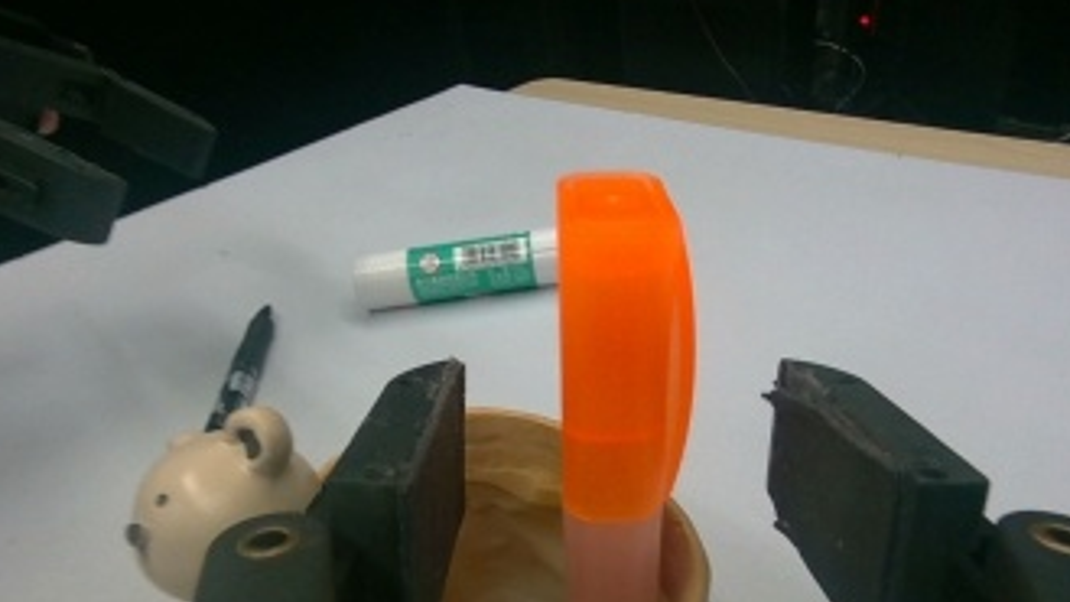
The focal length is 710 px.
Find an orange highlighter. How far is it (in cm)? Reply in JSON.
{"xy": [619, 239], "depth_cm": 7.7}
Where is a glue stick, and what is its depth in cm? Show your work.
Position in the image: (492, 265)
Opposite edges: (452, 241), (459, 299)
Size in the image = √((459 - 452)² + (299 - 241)²) = 58 px
Physical size ≈ 2.6 cm
Depth = focal length · physical size / size in the image = 710 · 2.6 / 58 = 31.8 cm
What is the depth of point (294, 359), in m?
0.309
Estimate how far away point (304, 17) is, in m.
1.167
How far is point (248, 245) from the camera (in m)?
0.415
